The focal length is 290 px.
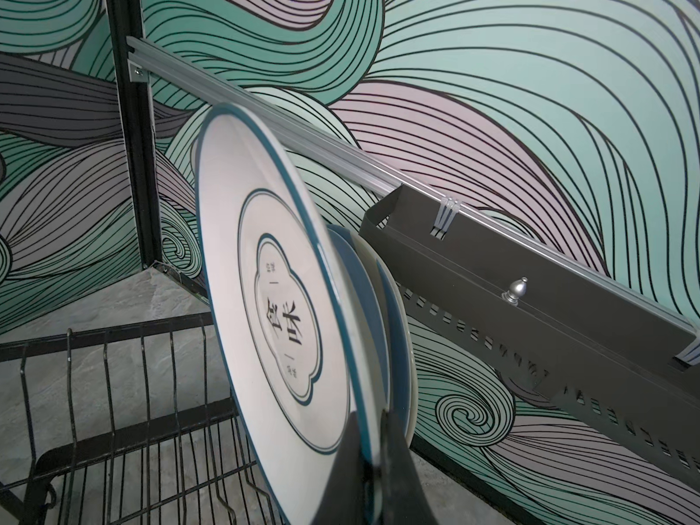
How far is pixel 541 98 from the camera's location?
0.917 feet

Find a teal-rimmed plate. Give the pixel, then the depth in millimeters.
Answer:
(266,294), 182 millimeters

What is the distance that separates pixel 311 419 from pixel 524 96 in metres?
0.33

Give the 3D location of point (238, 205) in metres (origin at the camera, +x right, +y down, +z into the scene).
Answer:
(-0.061, -0.030, 0.170)

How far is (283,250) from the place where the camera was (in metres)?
0.15

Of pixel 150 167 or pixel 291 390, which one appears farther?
pixel 150 167

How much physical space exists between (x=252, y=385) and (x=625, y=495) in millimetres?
570

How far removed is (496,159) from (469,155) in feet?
0.10

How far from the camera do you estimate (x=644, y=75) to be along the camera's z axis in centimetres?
23.8

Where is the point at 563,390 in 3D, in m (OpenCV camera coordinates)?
(0.170, 0.095, 0.223)

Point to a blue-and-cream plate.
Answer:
[397,318]

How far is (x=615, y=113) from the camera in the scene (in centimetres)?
25.7

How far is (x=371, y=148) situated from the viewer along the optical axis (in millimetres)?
384

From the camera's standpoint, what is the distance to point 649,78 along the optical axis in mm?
237

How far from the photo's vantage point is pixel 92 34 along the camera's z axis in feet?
1.49

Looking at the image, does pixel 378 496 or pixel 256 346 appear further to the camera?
pixel 256 346

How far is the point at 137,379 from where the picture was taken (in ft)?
1.60

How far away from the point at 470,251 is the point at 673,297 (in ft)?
0.70

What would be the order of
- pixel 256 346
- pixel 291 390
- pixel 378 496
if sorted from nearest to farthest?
pixel 378 496
pixel 291 390
pixel 256 346
